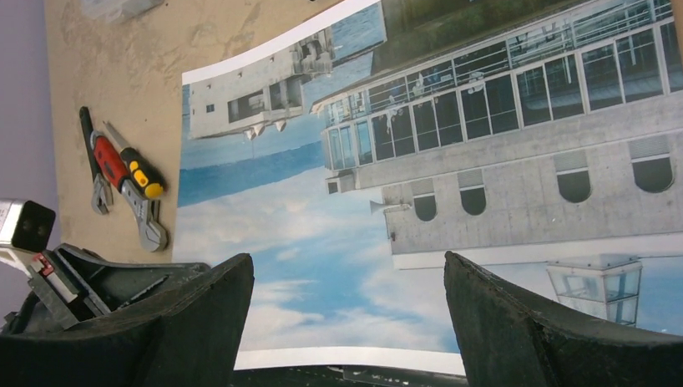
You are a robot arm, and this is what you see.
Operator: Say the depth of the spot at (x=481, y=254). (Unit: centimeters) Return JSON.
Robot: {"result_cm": 24.4}
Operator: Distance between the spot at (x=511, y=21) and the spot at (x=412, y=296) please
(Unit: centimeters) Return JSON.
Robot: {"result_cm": 20.2}
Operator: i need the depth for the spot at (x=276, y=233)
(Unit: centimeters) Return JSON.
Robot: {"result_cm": 35.8}
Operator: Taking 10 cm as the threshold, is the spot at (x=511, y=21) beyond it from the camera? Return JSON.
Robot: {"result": true}
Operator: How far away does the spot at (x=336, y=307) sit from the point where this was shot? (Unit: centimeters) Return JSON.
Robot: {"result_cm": 31.6}
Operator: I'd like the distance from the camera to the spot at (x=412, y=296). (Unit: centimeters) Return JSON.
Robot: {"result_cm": 27.4}
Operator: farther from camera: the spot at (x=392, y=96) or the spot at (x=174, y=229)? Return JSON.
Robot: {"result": "spot at (x=174, y=229)"}
